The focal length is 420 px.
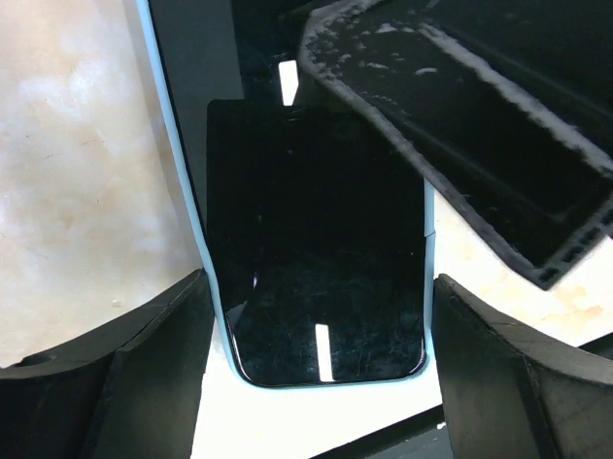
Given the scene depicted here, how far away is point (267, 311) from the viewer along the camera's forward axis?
0.469 feet

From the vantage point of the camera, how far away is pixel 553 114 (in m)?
0.068

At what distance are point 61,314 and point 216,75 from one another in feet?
0.310

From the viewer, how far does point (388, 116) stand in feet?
0.311

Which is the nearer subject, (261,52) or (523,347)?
(523,347)

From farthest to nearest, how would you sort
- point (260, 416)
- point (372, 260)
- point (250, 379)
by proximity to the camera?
point (260, 416), point (250, 379), point (372, 260)

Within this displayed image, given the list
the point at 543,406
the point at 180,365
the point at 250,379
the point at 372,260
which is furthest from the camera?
the point at 250,379

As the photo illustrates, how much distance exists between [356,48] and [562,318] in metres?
0.220

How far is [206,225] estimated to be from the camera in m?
0.132

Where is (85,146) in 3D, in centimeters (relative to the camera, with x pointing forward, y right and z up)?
(12.5, -6.5, 2.5)

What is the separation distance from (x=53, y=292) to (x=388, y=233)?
0.359ft

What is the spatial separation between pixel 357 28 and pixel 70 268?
0.113 m

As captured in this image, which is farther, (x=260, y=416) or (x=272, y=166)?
(x=260, y=416)

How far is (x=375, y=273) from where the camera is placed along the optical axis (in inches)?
5.33

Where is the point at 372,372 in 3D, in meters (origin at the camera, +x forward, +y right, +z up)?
(0.149, 0.024, -0.051)

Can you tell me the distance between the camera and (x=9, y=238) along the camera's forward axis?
0.419ft

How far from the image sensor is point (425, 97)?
0.087m

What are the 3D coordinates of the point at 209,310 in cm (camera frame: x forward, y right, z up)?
(13.6, -3.1, -2.6)

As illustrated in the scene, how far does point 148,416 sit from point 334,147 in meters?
0.082

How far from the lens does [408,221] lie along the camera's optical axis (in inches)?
5.05

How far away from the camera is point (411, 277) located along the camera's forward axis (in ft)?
0.442

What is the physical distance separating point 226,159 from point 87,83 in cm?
4.4

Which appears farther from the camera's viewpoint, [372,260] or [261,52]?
[372,260]
